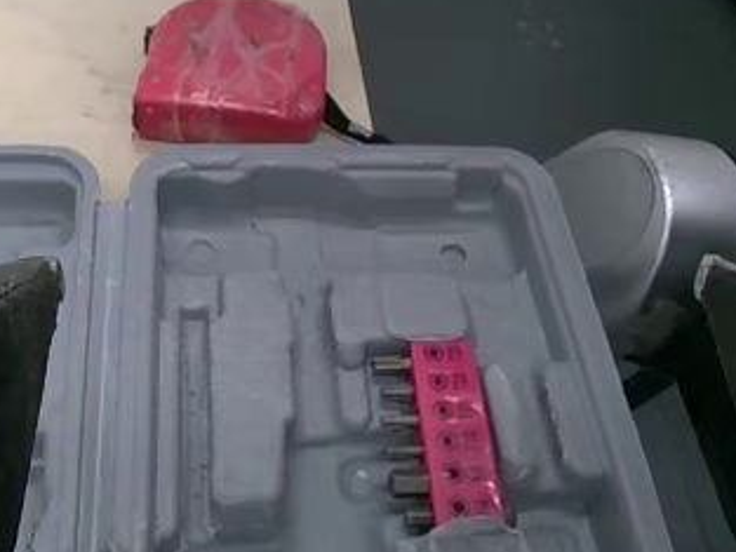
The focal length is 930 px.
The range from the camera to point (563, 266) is 254 millimetres.
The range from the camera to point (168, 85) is 276 millimetres.
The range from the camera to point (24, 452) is 87 millimetres.
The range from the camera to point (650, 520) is 219 millimetres.
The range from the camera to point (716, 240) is 363 millimetres.
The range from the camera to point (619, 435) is 229 millimetres.
